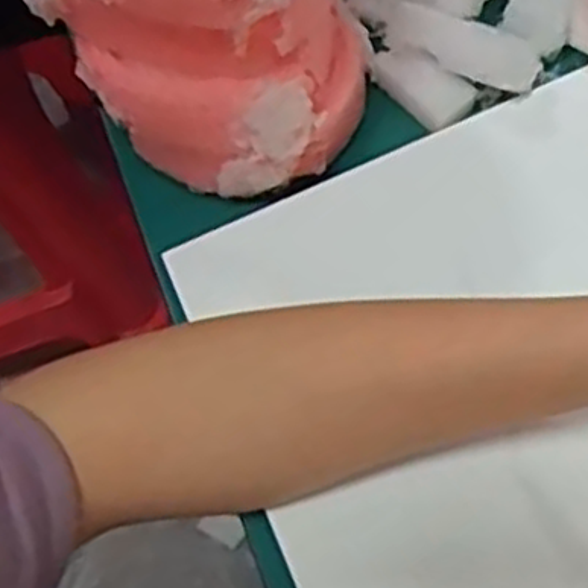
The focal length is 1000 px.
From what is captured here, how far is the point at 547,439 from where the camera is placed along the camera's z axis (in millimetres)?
342

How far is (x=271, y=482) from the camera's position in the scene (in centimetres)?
32.5

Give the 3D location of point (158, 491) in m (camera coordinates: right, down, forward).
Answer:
(-0.039, 0.058, 0.320)

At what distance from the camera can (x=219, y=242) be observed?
15.80 inches

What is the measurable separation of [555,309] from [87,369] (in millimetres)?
151

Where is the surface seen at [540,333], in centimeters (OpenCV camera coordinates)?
(7.3, 1.2, 29.2)

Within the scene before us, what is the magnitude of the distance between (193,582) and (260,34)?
81.0 cm

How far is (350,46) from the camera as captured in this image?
40.3 cm

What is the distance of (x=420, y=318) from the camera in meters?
0.306

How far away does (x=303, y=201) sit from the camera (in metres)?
0.402

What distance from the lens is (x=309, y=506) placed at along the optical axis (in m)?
0.347

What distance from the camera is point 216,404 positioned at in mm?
304

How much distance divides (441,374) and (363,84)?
0.156 m

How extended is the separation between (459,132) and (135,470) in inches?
7.34

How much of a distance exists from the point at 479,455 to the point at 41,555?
139mm

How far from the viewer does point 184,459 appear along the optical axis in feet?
1.026

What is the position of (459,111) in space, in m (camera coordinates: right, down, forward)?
(0.069, -0.076, 0.407)
